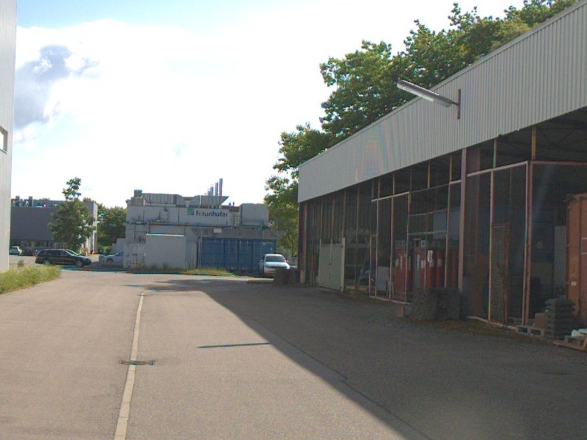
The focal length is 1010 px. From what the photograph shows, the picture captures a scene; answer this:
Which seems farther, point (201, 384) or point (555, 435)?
point (201, 384)

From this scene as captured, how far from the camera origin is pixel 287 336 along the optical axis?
1873 cm

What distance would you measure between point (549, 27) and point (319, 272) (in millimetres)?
26918

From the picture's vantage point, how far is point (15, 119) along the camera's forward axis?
1918 inches

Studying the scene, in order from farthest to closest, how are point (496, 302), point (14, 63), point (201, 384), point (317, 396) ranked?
point (14, 63), point (496, 302), point (201, 384), point (317, 396)

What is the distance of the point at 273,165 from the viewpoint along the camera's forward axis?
201ft

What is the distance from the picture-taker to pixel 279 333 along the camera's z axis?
64.2 feet

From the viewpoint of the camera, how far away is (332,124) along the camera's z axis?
55.3 metres

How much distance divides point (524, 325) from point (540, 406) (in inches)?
396

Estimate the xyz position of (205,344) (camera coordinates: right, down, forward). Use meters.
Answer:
(-1.51, 2.04, 17.21)

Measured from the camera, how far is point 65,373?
12.5m

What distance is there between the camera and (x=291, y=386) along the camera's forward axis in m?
11.5

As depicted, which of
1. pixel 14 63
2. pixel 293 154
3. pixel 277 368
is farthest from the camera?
pixel 293 154

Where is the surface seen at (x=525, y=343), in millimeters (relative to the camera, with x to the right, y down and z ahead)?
(3914, 2000, 17567)

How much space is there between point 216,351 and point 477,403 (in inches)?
255

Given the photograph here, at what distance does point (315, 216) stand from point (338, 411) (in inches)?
1498

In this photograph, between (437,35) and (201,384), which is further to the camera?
(437,35)

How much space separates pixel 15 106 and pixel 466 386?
134ft

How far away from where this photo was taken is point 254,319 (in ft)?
75.8

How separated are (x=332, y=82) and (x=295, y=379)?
164 feet

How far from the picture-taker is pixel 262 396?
10844 mm

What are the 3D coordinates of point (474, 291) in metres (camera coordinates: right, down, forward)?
(4.16, 1.58, 23.80)

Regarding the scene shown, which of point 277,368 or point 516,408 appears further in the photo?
point 277,368
